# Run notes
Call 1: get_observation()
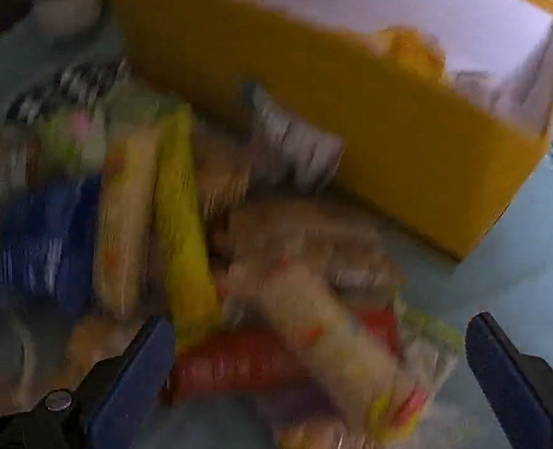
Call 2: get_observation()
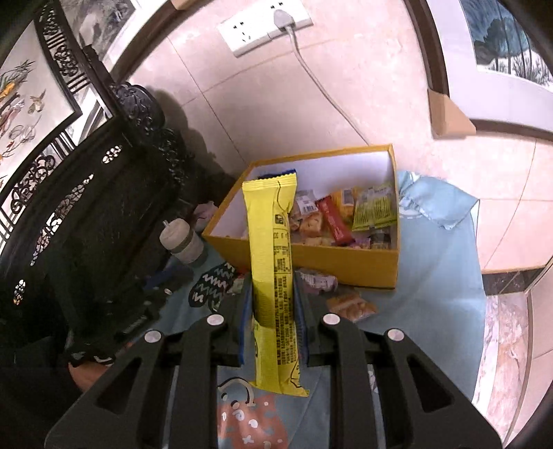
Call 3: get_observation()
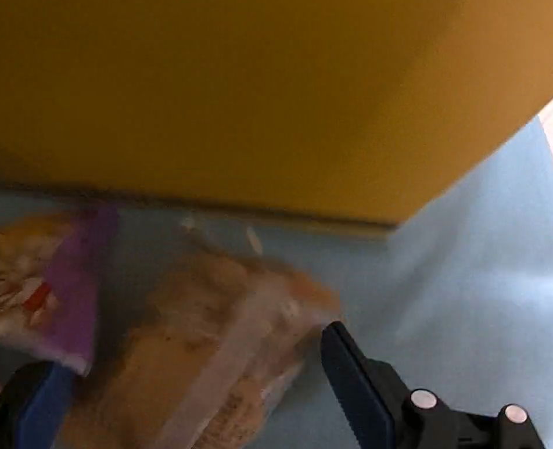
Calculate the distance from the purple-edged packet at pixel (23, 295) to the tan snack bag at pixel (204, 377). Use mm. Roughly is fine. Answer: Around 60 mm, point to point.
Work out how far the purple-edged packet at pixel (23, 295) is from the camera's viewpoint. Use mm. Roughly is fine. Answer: Estimated at 86 mm.
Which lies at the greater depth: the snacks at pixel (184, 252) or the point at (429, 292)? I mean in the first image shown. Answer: The point at (429, 292) is the farther one.
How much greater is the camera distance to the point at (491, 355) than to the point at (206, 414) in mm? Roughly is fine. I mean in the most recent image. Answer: The point at (491, 355) is 50 mm farther back.
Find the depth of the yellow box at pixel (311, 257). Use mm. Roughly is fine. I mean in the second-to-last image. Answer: It's about 279 mm away.
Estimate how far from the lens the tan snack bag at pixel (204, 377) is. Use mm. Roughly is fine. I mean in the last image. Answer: 87 mm or so.
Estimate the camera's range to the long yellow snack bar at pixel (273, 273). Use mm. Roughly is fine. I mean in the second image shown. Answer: It's roughly 110 mm from the lens.
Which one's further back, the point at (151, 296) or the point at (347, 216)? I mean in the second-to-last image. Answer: The point at (347, 216) is deeper.
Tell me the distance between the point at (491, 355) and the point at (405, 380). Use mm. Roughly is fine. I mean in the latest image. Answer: The distance is about 50 mm.
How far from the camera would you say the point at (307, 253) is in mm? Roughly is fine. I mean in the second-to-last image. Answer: Roughly 275 mm.
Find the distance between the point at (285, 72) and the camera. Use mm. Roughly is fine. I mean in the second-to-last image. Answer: Its depth is about 331 mm.
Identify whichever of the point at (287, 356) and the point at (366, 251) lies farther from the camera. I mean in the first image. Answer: The point at (366, 251) is the more distant one.
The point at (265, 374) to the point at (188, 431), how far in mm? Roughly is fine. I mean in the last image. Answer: Around 27 mm.
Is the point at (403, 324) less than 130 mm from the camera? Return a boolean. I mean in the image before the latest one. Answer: false
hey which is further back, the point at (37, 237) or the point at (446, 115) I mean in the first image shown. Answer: I'd go with the point at (37, 237).
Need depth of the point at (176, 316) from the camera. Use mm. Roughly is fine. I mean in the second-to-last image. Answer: Roughly 427 mm from the viewpoint.
